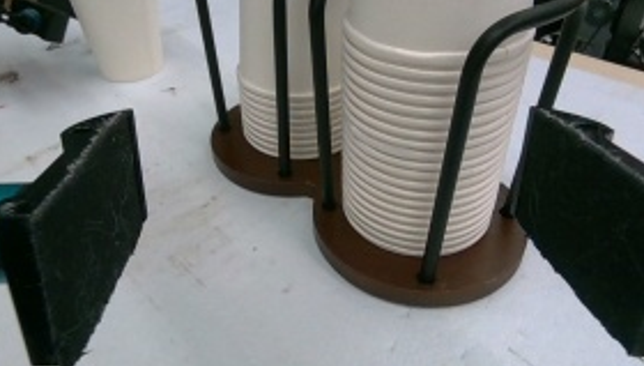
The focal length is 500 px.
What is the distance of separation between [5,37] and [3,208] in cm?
52.5

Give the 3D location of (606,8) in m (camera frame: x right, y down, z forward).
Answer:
(0.832, -0.515, 1.501)

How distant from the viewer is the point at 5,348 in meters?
0.21

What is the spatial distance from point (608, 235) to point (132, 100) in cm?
36.2

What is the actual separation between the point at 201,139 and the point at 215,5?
27.1cm

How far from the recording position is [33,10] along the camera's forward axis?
353 millimetres

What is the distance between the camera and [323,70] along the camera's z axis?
0.21 m

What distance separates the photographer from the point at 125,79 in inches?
15.84

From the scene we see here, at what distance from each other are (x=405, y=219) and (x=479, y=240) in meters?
0.04

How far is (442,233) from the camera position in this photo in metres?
0.21

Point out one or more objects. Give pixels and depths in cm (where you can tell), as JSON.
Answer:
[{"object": "single white paper cup", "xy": [111, 12], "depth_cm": 36.1}, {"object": "dark wire holder", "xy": [445, 270]}]

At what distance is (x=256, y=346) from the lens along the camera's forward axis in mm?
214

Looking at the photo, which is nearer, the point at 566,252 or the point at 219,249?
the point at 566,252

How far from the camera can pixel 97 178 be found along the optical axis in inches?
3.32

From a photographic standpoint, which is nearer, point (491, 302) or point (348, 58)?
point (348, 58)

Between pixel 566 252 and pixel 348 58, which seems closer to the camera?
pixel 566 252

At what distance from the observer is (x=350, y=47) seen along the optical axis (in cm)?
19.9

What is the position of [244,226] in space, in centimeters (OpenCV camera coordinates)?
(-4.2, 2.3, 27.0)
